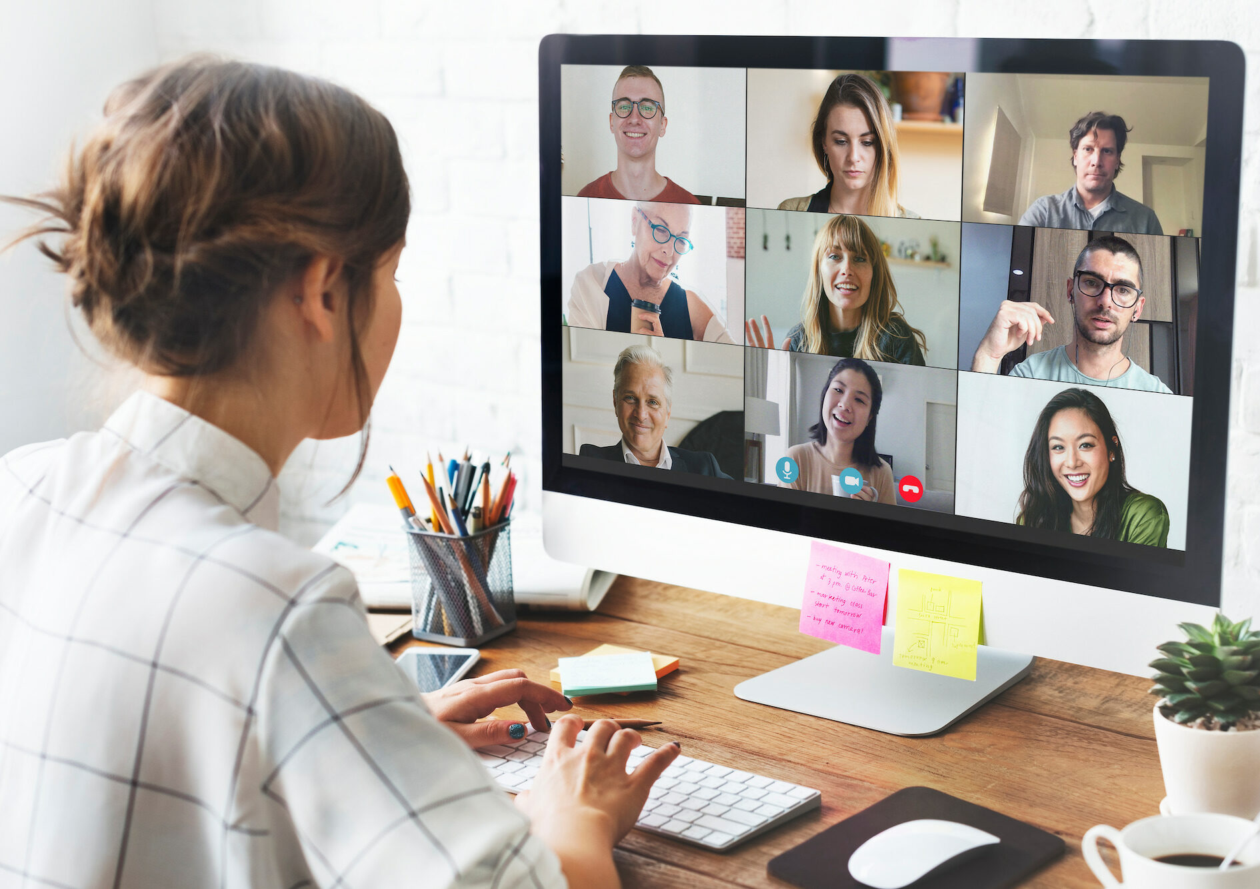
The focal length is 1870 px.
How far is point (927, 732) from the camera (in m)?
1.38
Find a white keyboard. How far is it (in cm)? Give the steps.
Location: (679, 795)
Edges: (478, 754), (815, 807)
Span in the image = √((815 − 478)² + (807 − 754)²) = 341 px
Physical span ≈ 23.4 cm
Distance from the camera = focal length × physical span / span in the image = 1870 × 23.4 / 341 = 128.3 cm
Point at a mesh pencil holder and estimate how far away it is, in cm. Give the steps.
Location: (461, 585)
Edges: (459, 645), (463, 536)
Span in the image = √((463 − 459)² + (645 − 536)²) = 109 px
Physical span ≈ 9.2 cm
Distance from the camera = focal length × physical span / span in the image = 1870 × 9.2 / 109 = 157.8 cm
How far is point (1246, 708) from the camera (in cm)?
120.8
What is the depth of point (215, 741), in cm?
103.1
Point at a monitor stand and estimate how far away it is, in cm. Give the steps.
Location: (883, 687)
Edges: (735, 690), (1027, 672)
Span in the image = √((1027 − 735)² + (690 − 672)²) = 293 px
Physical span ≈ 22.7 cm
Distance from the camera = focal length × physical span / span in the image = 1870 × 22.7 / 293 = 144.9 cm
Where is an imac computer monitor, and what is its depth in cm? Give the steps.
Location: (897, 318)
Edges: (545, 247), (1225, 389)
Span in the image = √((1225 − 545)² + (389 − 247)²) = 695 px
Physical span ≈ 49.5 cm
Distance from the camera = focal length × physical span / span in the image = 1870 × 49.5 / 695 = 133.2 cm
